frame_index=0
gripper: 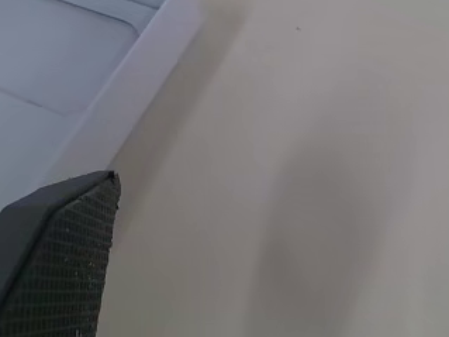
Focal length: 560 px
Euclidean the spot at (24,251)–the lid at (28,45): 17.4 centimeters.
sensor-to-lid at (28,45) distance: 22.2 centimeters.
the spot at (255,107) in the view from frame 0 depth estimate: 19.8 centimeters.
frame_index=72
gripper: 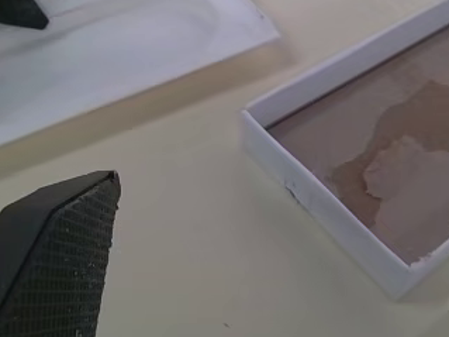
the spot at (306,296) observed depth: 19.6 centimeters.
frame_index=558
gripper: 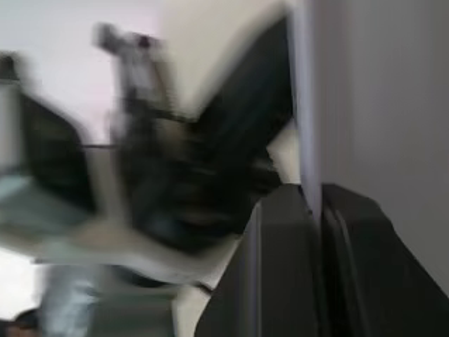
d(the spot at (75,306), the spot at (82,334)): 1.4 centimeters.
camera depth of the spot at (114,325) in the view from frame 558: 26.3 centimeters.
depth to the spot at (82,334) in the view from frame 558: 25.7 centimeters.
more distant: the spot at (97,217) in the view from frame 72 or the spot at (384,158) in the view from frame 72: The spot at (384,158) in the view from frame 72.
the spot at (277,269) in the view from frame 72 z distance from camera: 20.3 centimeters.
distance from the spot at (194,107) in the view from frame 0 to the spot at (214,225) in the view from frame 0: 4.8 centimeters.
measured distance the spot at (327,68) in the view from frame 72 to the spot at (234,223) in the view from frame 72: 8.3 centimeters.
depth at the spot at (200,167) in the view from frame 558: 18.6 centimeters.
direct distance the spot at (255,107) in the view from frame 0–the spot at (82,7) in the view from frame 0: 8.7 centimeters.
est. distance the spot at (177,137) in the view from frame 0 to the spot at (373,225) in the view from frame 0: 7.3 centimeters.
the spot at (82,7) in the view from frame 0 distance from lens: 22.8 centimeters.
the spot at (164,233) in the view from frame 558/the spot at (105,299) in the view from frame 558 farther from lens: The spot at (105,299) in the view from frame 558.
